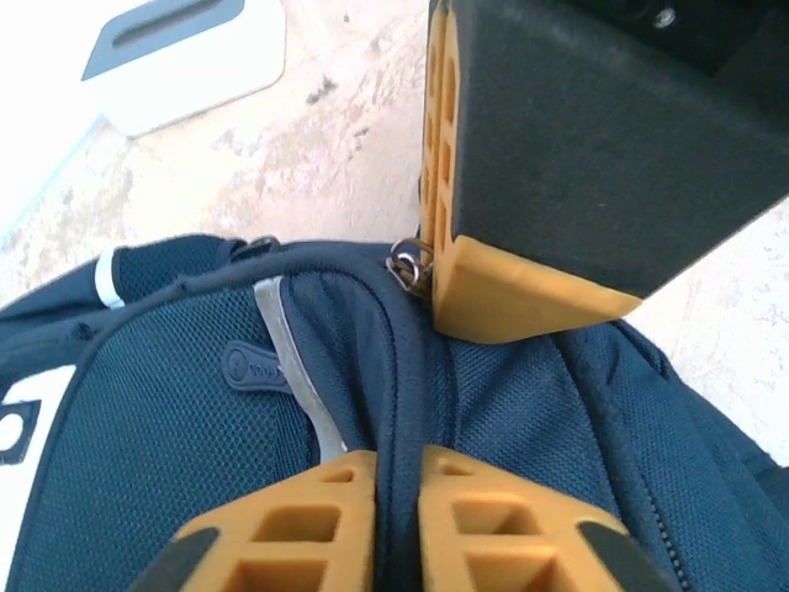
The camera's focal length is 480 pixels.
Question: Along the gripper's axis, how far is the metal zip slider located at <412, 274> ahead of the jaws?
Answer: Approximately 3.0 cm.

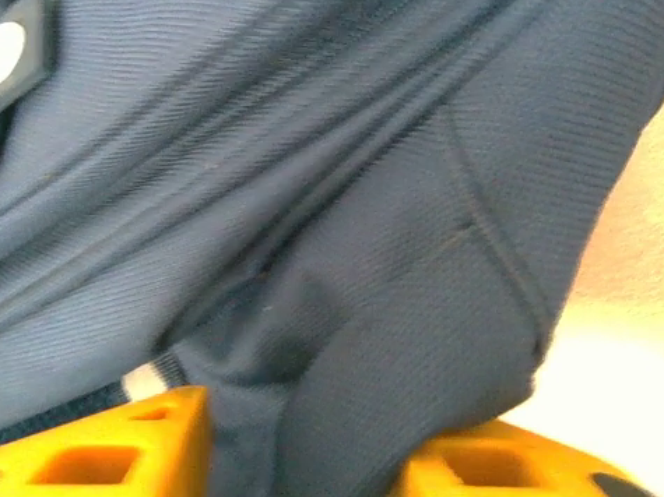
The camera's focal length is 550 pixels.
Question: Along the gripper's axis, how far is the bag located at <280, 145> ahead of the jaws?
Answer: Approximately 1.6 cm.

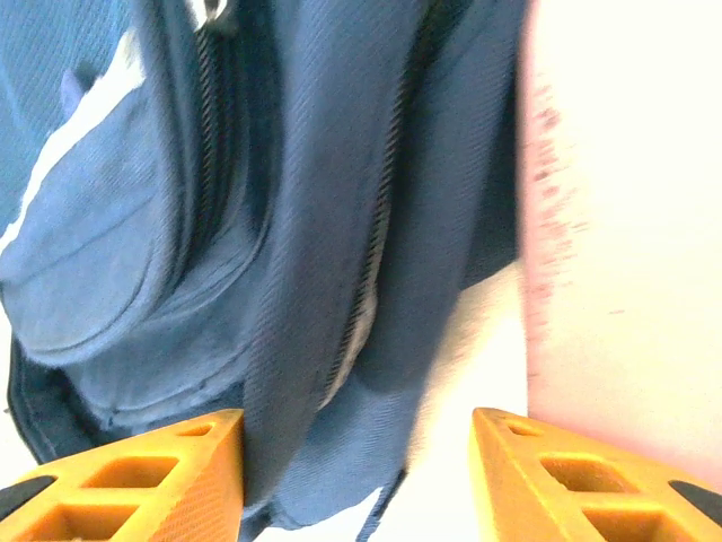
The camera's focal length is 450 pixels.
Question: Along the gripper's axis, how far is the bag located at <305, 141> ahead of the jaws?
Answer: Approximately 0.6 cm.

